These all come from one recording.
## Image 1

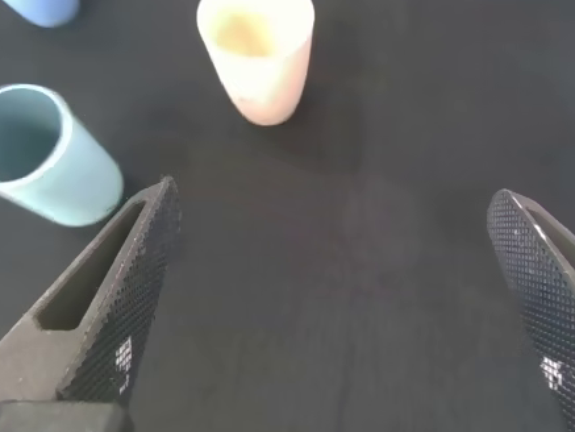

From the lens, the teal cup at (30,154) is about 330 millimeters away.
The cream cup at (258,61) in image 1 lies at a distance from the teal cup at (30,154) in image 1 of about 191 millimeters.
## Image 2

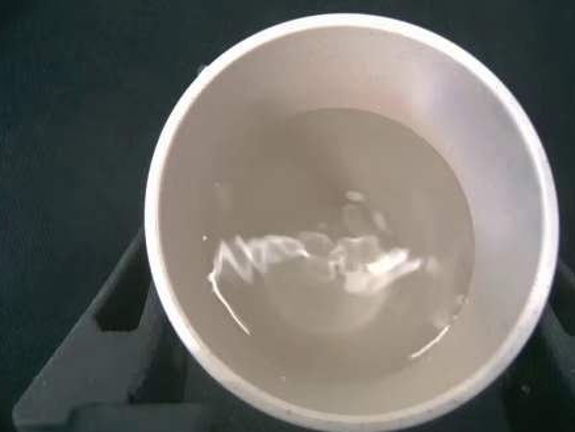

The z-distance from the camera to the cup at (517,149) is 80 millimeters.
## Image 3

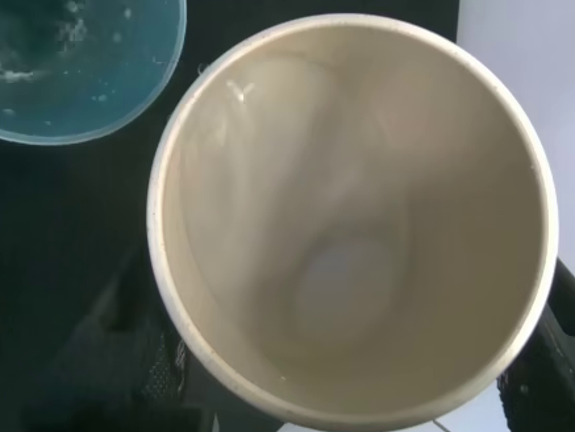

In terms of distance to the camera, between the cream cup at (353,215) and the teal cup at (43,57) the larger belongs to the teal cup.
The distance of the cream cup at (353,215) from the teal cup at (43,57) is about 148 millimeters.
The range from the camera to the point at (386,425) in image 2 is 63 millimeters.
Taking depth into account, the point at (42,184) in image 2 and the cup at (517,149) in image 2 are 191 millimeters apart.
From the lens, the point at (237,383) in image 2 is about 66 millimeters away.
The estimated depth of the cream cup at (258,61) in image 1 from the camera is 280 millimeters.
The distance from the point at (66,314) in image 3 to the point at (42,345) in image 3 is 21 millimeters.
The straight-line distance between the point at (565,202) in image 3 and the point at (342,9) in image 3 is 314 millimeters.
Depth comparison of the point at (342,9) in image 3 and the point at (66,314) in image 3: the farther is the point at (342,9) in image 3.
